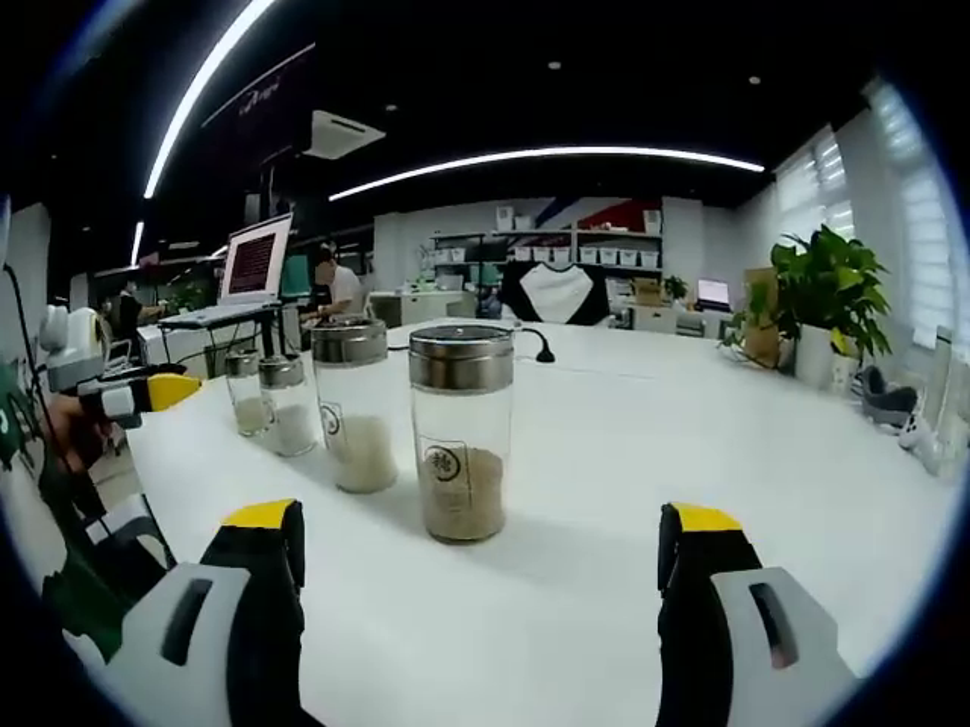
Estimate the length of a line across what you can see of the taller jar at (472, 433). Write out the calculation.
Actual span ≈ 4.8 cm
Endpoints: (414, 433), (508, 433)
Apparent span = 508 − 414 = 94 px
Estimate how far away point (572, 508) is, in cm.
19.9
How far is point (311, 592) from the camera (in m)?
0.12
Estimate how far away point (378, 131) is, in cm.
248.2
